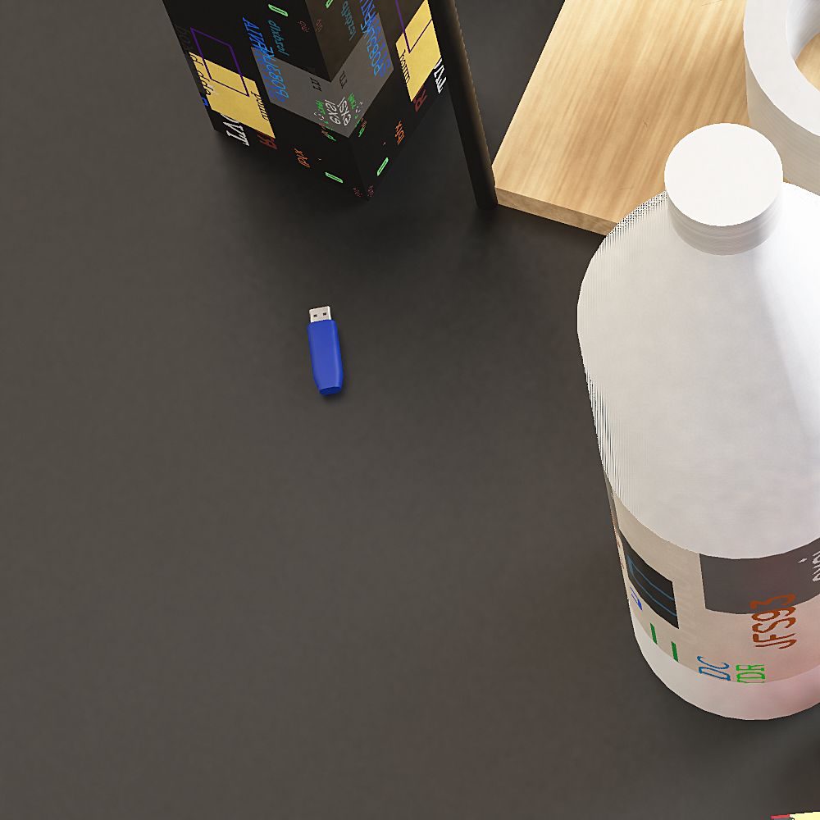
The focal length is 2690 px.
Prompt: how far apart the bottle at (715,422) and the plug at (325,351)
Roughly is fine.
Response: Approximately 31 cm.

Prompt: I'd like the distance from the camera to the spot at pixel (732,29). Roughly is fine.
Response: Approximately 105 cm.

Prompt: I'm trying to tell which is farther from the camera, the bottle at (715,422) or the spot at pixel (467,175).
Response: The spot at pixel (467,175).

Prompt: depth of the plug at (325,351)
Roughly is fine.
Response: Approximately 102 cm.

Prompt: From where this photo was taken, how far away is the spot at pixel (2,770)? Roughly is fine.
Response: Approximately 98 cm.

Prompt: How far is the spot at pixel (476,401) from where the picture was taken? Roughly is fine.
Response: Approximately 101 cm.

Prompt: Estimate the distance from the camera to the spot at pixel (562,815). Roughly is fine.
Response: Approximately 94 cm.

Prompt: How far away does the spot at pixel (567,179) sit from the point where this was shot? Roughly is fine.
Response: Approximately 103 cm.

